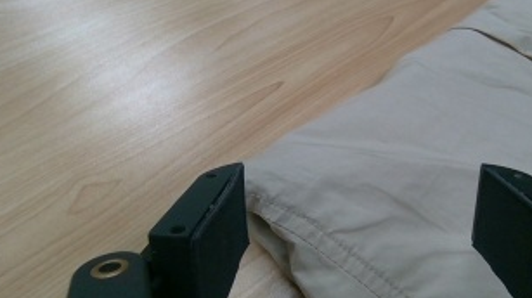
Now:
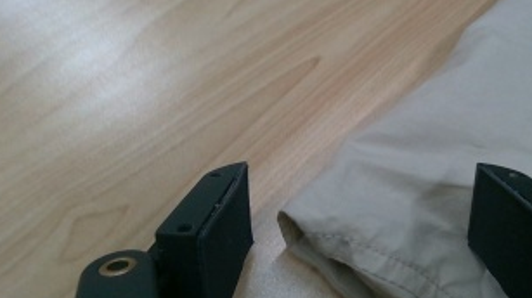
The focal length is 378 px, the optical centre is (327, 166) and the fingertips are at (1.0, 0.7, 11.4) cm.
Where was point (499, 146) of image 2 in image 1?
[401, 142]
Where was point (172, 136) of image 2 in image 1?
[161, 133]
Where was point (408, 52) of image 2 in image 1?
[355, 80]
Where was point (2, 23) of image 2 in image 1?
[52, 51]
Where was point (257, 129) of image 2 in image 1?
[224, 131]
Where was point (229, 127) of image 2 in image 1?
[204, 129]
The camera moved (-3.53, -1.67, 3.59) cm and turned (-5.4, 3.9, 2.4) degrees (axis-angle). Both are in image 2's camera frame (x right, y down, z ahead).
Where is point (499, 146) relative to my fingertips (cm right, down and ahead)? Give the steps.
Same point in image 1: (401, 142)
Lens distortion: small
Without the rotation = (401, 142) rotated by (5.4, -3.9, -2.4) degrees = (373, 104)
Shift in x = 373 - 499 = -126 px
Pixels from centre = 373 - 327 = 46 px
Depth = (focal length * move right - pixels from centre * move ahead) / shift = (378 * (-3.53) - 46 * 3.59) / (-126) = (-1334.34 - 165.14) / (-126) = -1499.48 / (-126) = 11.9 cm
Right of the camera = (x - centre x) * depth / focal length = (499 - 327) * 11.9 / 378 = 5.4 cm
Down from the camera = (y - centre y) * depth / focal length = (146 - 166) * 11.9 / 378 = -0.6 cm
From the fingertips = (right, down, depth) - fingertips = (5.4, -0.6, 11.9) - (1.0, 0.7, 11.4) = (4.4, -1.3, 0.5) cm
Is that point where the fingertips would close? maybe
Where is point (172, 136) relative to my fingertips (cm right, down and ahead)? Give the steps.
Same point in image 1: (161, 133)
Lens distortion: small
Without the rotation = (161, 133) rotated by (5.4, -3.9, -2.4) degrees = (125, 103)
Shift in x = 125 - 172 = -47 px
Pixels from centre = 125 - 327 = -202 px
Depth = (focal length * move right - pixels from centre * move ahead) / shift = (378 * (-3.53) - (-202) * 3.59) / (-47) = (-1334.34 - (-725.18)) / (-47) = -609.16 / (-47) = 13.0 cm
Right of the camera = (x - centre x) * depth / focal length = (172 - 327) * 13.0 / 378 = -5.3 cm
Down from the camera = (y - centre y) * depth / focal length = (136 - 166) * 13.0 / 378 = -1.0 cm
From the fingertips = (right, down, depth) - fingertips = (-5.3, -1.0, 13.0) - (1.0, 0.7, 11.4) = (-6.3, -1.7, 1.6) cm
Is that point where the fingertips would close? no
